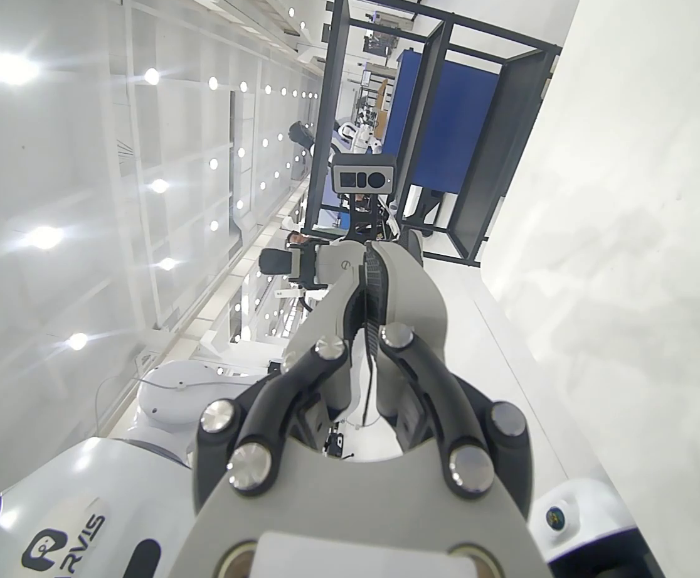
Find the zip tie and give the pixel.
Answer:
(365,316)

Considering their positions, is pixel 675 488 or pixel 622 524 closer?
pixel 675 488

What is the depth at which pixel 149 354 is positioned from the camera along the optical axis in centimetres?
479.4

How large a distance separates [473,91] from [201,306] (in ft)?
18.193

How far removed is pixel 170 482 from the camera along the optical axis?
0.332 m

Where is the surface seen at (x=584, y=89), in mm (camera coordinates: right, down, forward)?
(315, -266, 356)

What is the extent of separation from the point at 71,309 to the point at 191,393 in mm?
4294

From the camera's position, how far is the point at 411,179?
3.739 feet

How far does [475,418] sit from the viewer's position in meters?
0.068

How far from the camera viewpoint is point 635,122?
279 millimetres

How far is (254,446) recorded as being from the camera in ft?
0.216

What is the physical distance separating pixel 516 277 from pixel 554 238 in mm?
90

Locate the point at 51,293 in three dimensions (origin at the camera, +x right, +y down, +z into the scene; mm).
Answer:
(-3299, 61, 3241)

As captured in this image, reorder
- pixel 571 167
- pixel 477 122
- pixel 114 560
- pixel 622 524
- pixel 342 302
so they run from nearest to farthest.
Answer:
pixel 342 302
pixel 114 560
pixel 571 167
pixel 622 524
pixel 477 122

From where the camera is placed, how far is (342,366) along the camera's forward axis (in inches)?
3.39

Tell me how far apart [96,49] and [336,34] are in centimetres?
376.8

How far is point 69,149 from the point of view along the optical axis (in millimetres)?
2973
